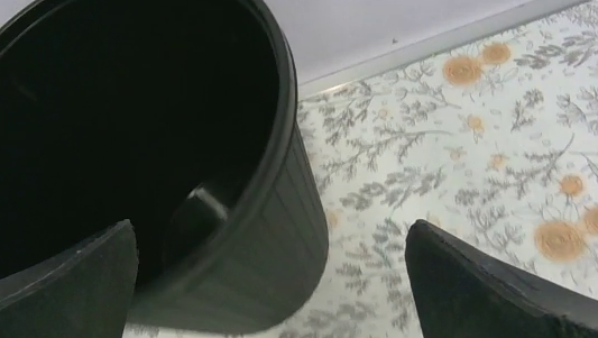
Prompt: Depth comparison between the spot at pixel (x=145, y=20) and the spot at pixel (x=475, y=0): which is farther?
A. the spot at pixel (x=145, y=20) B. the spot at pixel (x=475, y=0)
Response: B

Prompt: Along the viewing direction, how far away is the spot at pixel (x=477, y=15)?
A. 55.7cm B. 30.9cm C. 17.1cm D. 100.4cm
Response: A

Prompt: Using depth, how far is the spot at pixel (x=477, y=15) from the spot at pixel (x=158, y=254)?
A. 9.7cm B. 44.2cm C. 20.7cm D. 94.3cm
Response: B

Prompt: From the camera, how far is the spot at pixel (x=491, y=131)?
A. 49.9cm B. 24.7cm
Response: A

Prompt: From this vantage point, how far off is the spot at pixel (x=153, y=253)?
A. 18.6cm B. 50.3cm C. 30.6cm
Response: B

